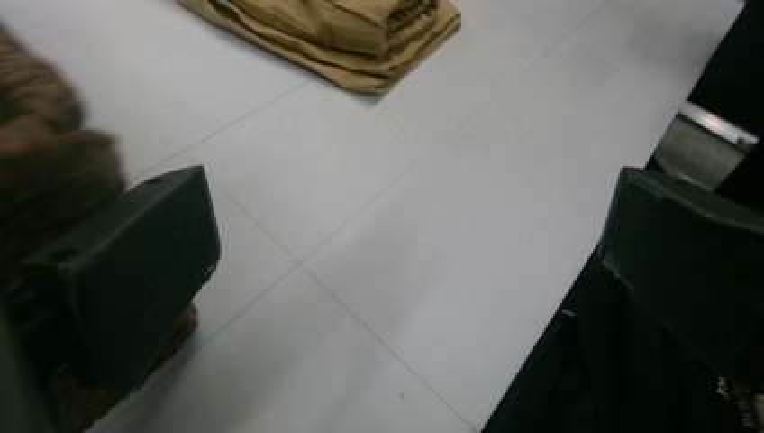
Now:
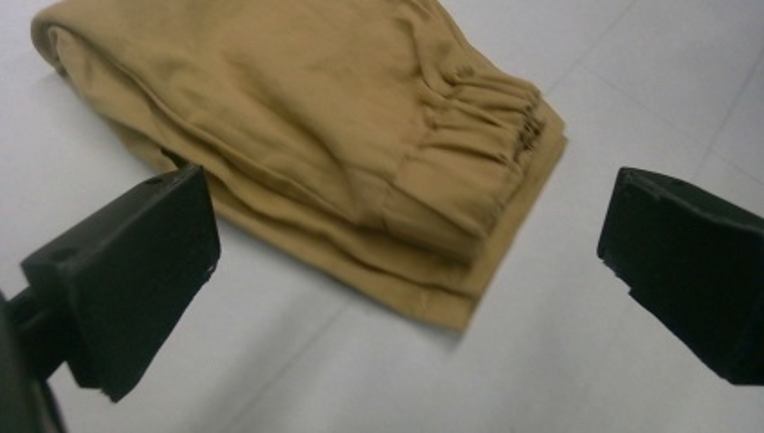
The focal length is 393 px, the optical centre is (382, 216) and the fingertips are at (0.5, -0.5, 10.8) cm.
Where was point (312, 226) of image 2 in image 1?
[289, 39]
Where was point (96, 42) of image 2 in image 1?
out of view
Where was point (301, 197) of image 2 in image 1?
[284, 26]
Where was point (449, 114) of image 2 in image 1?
out of view
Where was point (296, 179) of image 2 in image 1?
[281, 13]
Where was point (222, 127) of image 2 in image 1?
out of view
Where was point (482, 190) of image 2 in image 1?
[383, 2]
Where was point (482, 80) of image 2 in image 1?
out of view
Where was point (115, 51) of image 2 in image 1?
out of view
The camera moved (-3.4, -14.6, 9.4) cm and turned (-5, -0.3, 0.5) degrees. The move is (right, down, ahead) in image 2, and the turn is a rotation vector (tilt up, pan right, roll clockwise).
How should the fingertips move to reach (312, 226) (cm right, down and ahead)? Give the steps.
Match in image 1: (289, 39)
Lens distortion: small
Corrected for the turn = (289, 39) rotated by (5, 0.3, -0.5) degrees = (285, -3)
Parallax in y = -3 - 226 = -229 px
Pixels from centre = -3 - 216 = -219 px
Depth = (focal length * move down - pixels from centre * move ahead) / parallax = (393 * (-14.6) - (-219) * 9.4) / (-229) = (-5737.8 - (-2058.6)) / (-229) = -3679.2 / (-229) = 16.1 cm
Right of the camera = (x - centre x) * depth / focal length = (312 - 382) * 16.1 / 393 = -2.9 cm
Down from the camera = (y - centre y) * depth / focal length = (226 - 216) * 16.1 / 393 = 0.4 cm
From the fingertips = (right, down, depth) - fingertips = (-2.9, 0.4, 16.1) - (0.5, -0.5, 10.8) = (-3.4, 0.9, 5.3) cm
Between the fingers? no
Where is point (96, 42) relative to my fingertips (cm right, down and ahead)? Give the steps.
Match in image 1: out of view, so can't triangulate
Depth by eye ~ 15.9 cm
Right of the camera = (x - centre x) * depth / focal length = (96 - 382) * 15.9 / 393 = -11.6 cm
Down from the camera = (y - centre y) * depth / focal length = (42 - 216) * 15.9 / 393 = -7.0 cm
From the fingertips = (right, down, depth) - fingertips = (-11.6, -7.0, 15.9) - (0.5, -0.5, 10.8) = (-12.1, -6.5, 5.1) cm
Between the fingers? no
